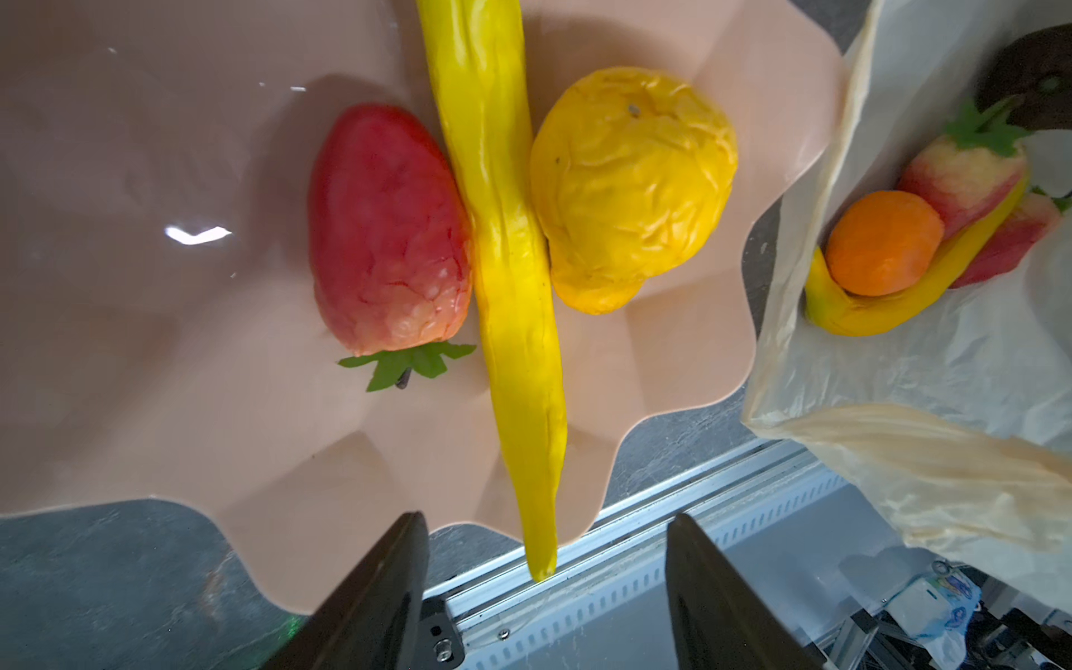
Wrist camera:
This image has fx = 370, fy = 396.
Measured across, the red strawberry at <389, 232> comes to 48 millimetres.
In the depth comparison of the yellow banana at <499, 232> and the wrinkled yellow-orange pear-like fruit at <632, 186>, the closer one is the wrinkled yellow-orange pear-like fruit.
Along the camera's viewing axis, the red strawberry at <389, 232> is 114 millimetres out.
